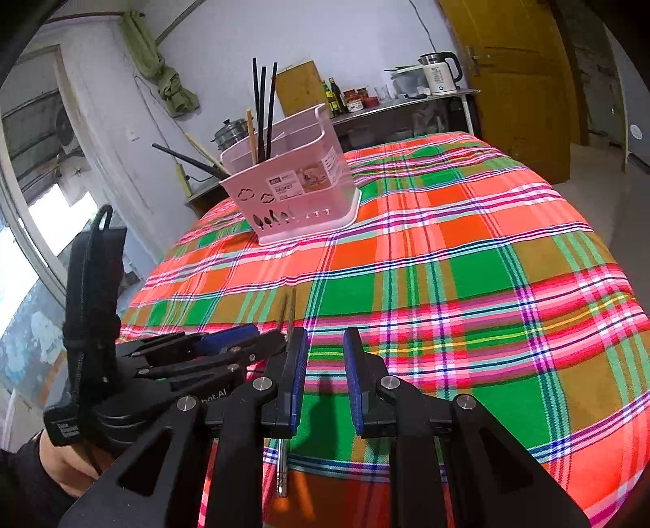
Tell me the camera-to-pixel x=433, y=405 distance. 6.9 centimetres
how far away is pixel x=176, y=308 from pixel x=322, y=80 162.9 centimetres
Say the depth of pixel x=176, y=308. 31.2 centimetres
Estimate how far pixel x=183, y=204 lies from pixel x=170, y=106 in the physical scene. 80.4 centimetres
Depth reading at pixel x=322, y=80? 127.5 centimetres
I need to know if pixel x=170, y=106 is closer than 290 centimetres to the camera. yes
